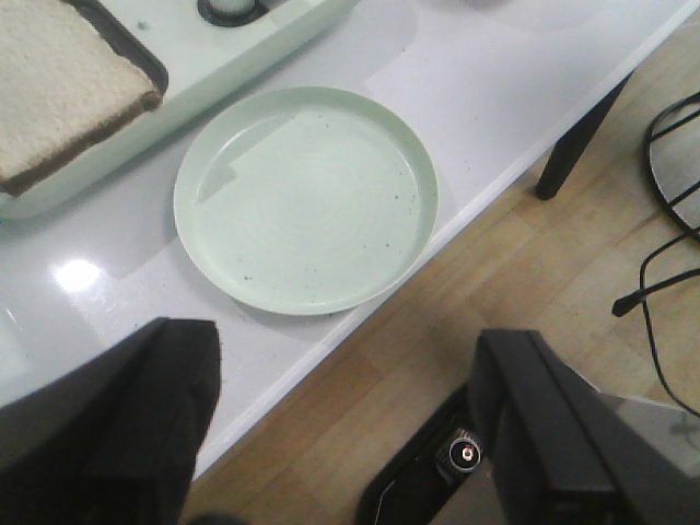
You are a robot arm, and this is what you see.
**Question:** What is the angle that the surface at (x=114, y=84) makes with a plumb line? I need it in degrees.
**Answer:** roughly 85 degrees

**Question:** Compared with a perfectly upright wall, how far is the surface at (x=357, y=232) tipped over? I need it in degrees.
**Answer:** roughly 88 degrees

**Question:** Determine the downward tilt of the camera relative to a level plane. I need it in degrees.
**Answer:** roughly 69 degrees

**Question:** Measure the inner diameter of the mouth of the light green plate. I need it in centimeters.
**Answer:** roughly 17.2 cm

